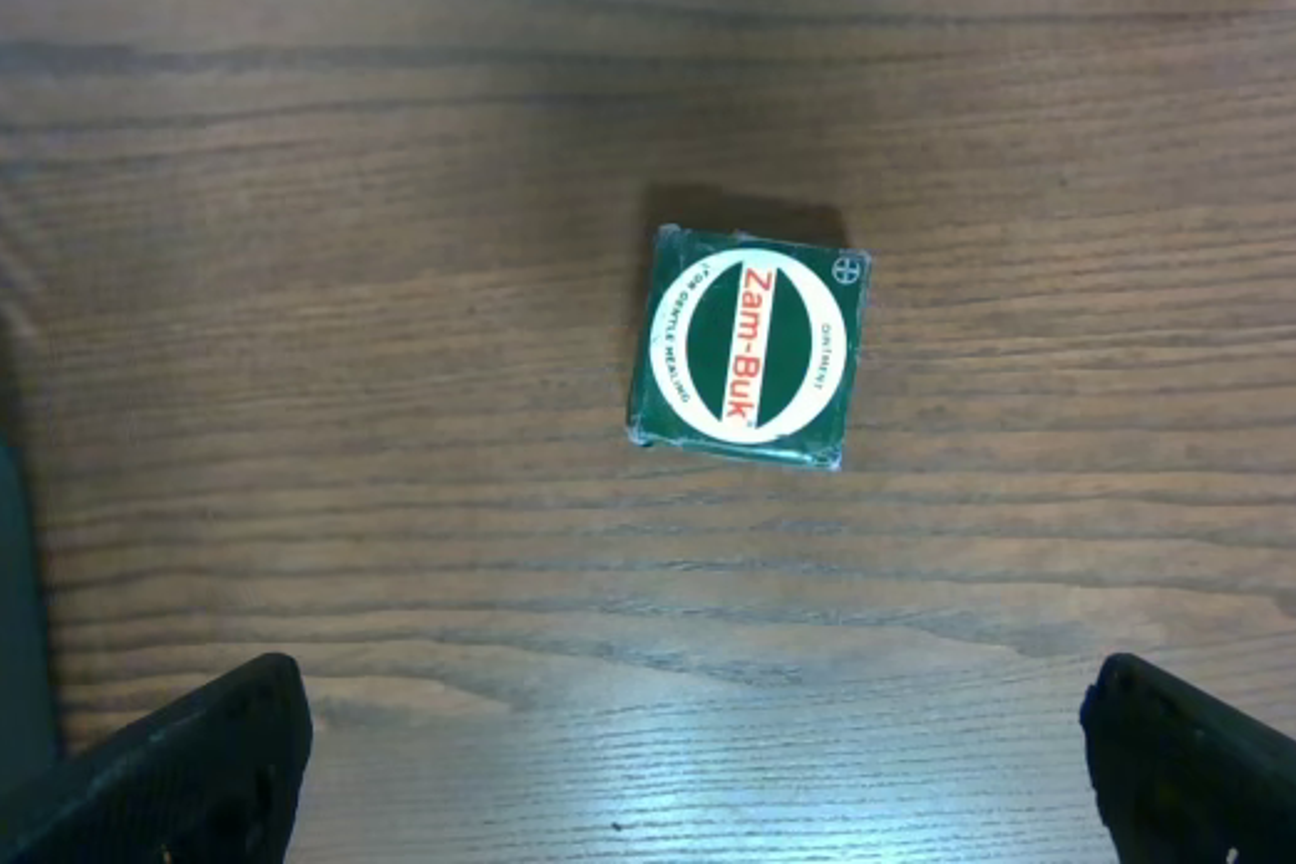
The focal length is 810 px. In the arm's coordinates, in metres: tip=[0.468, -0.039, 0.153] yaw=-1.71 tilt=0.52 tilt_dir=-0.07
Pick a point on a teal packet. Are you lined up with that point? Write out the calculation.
Teal packet: at (746, 368)
Where the gripper would land: (703, 553)
Offset right in the picture ≈ 0.012 m
Offset up in the picture ≈ 0.055 m
Picture right, in the arm's axes = (cos(yaw), sin(yaw)) = (cos(-1.71), sin(-1.71)) = (-0.139, -0.990)
Picture up, in the arm's axes = (-sin(yaw), cos(yaw)) = (0.990, -0.139)
Move = offset right · picture right + offset up · picture up = 0.012 · (-0.139, -0.990) + 0.055 · (0.990, -0.139) = (0.053, -0.020) m
Target = tip + move = (0.468, -0.039) + (0.053, -0.020) = (0.521, -0.059) m
Length of the move = √(0.053² + (-0.020)²) = 0.057 m
Lined up (within 0.02 m)? 0.057 ≥ 0.02, so no
